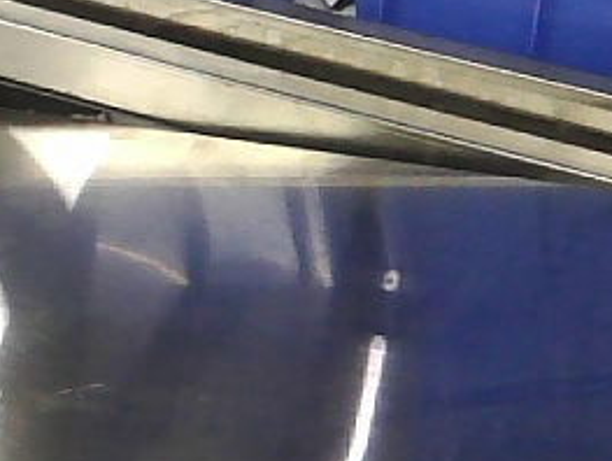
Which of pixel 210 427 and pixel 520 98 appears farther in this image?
pixel 520 98

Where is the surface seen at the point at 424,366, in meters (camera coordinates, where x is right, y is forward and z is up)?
(0.054, 0.515, -0.062)

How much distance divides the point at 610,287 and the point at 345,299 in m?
0.131

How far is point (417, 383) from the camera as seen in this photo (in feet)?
1.659

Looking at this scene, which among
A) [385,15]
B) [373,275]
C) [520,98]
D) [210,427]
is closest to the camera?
[210,427]

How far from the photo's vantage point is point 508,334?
1.742 feet

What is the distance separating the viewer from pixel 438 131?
27.05 inches

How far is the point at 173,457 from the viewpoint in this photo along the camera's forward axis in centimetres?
47.5

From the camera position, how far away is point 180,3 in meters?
0.752

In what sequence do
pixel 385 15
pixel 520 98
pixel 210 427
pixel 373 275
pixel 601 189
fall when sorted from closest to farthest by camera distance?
pixel 210 427, pixel 373 275, pixel 601 189, pixel 520 98, pixel 385 15

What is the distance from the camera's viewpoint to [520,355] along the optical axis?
51.7cm

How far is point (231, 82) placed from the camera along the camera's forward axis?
28.37 inches

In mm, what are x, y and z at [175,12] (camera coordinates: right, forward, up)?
(-82, 758, 139)

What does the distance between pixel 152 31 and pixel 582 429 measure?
0.428 meters

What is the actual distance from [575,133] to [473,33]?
0.323 ft

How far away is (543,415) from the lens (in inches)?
18.87

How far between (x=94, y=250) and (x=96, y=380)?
11.4 cm

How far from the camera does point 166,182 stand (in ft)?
2.238

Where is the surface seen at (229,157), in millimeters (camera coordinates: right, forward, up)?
(-46, 706, 44)

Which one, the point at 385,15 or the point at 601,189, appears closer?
the point at 601,189

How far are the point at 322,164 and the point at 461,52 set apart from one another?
0.363 feet

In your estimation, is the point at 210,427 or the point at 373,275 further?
the point at 373,275

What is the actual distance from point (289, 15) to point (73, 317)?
26.0 cm
